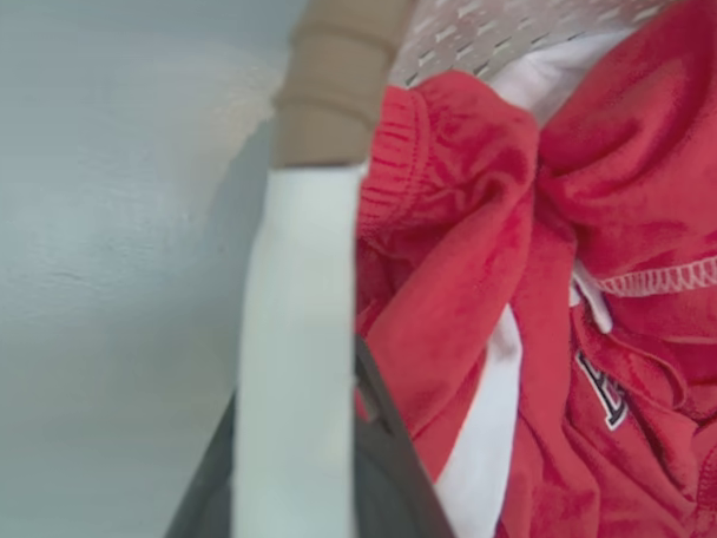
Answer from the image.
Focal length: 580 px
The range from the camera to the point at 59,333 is 18.0 cm.
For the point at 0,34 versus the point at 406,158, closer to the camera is the point at 406,158.
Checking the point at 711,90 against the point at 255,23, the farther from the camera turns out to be the point at 255,23.
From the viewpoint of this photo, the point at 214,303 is 19.4 cm away.
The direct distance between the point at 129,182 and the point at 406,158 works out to 9.9 cm.
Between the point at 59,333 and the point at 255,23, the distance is 12.0 cm.
